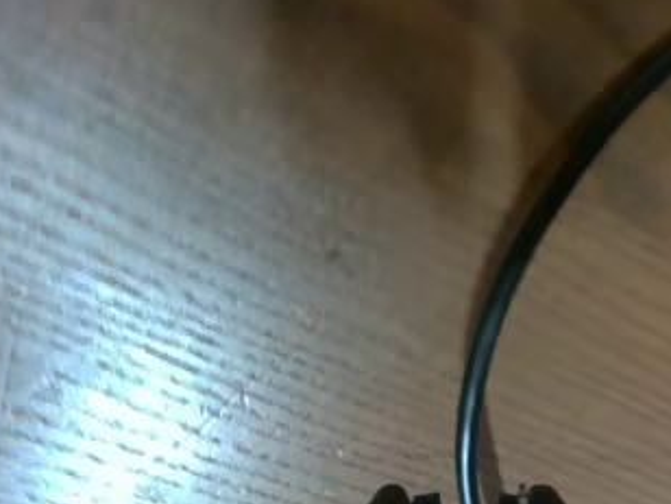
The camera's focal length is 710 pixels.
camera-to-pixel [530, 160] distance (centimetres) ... 12.9
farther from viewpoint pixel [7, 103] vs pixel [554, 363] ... pixel [554, 363]
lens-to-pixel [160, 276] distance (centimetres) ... 13.3
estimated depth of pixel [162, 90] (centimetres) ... 12.1
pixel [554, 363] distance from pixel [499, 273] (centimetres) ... 2.6
